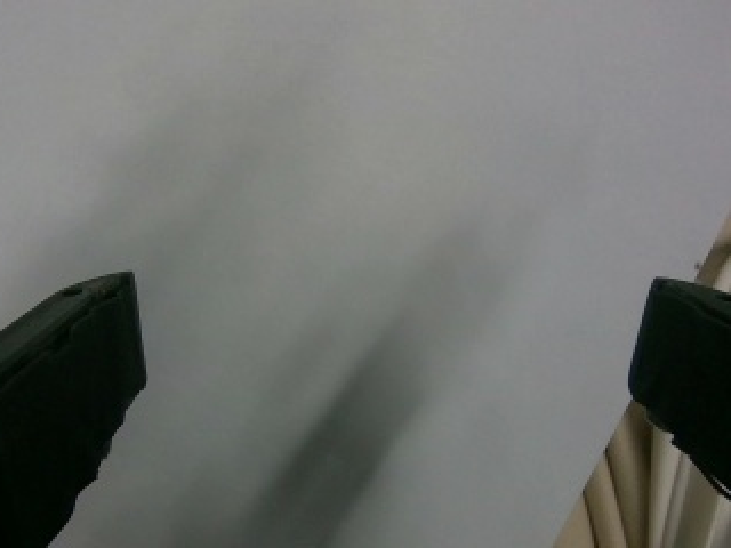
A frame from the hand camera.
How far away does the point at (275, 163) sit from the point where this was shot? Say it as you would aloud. sixteen centimetres
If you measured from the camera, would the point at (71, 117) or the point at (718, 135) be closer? the point at (71, 117)
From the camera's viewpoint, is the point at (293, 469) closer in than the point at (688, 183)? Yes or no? yes
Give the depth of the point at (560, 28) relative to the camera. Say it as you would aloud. nineteen centimetres
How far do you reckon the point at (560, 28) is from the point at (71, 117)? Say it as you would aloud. seventeen centimetres
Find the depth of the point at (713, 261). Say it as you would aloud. twenty-four centimetres
